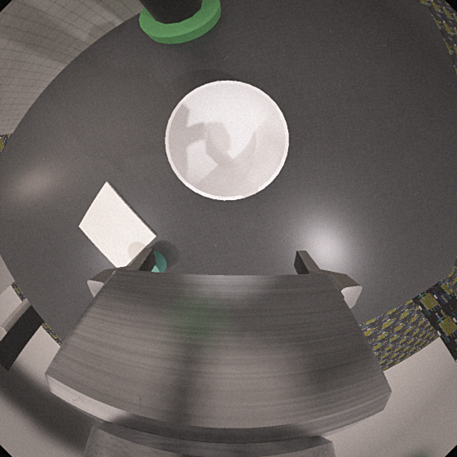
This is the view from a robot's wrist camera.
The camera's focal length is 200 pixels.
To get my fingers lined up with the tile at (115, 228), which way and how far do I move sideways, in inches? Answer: left: 5.8 inches
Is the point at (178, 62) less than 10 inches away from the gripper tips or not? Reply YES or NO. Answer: YES
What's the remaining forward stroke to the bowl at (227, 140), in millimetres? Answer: 86 millimetres
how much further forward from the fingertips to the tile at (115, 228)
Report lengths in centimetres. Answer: 9.3 centimetres
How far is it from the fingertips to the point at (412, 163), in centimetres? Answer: 27.7 centimetres
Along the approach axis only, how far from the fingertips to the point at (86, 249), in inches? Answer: 3.9 inches
